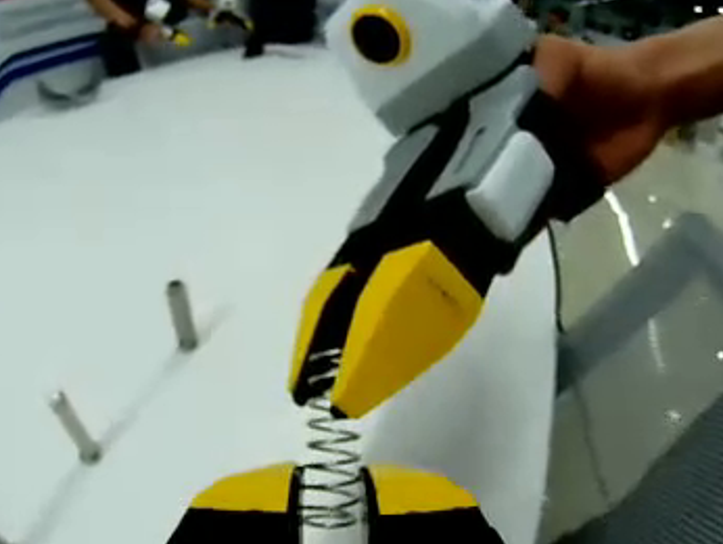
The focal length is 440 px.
Pixel (x=519, y=193) is at a depth of 12.6 centimeters.
Of pixel (x=642, y=327) and pixel (x=490, y=218), the one with the larger depth is pixel (x=642, y=327).
Out of pixel (x=228, y=281) and pixel (x=617, y=174), closest to the camera is pixel (x=617, y=174).
Looking at pixel (x=189, y=371) and pixel (x=584, y=114), the camera sits closer to pixel (x=584, y=114).
